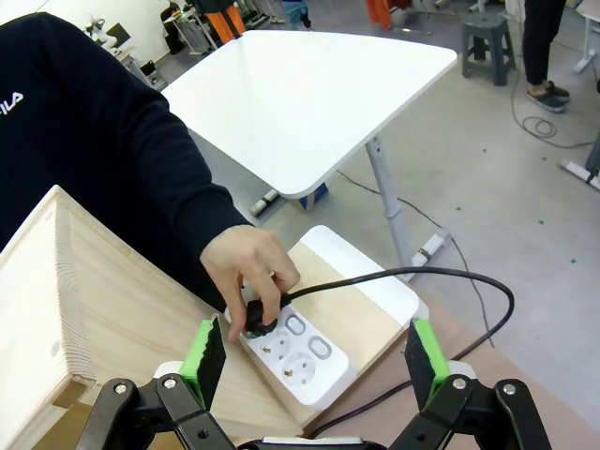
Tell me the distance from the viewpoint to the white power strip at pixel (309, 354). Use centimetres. 35.3 centimetres
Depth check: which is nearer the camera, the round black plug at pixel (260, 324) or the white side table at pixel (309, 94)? the round black plug
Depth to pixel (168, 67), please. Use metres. 5.298 metres
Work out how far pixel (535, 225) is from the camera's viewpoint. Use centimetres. 130.5 centimetres
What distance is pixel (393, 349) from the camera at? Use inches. 15.8 inches
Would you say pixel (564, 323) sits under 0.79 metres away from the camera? no
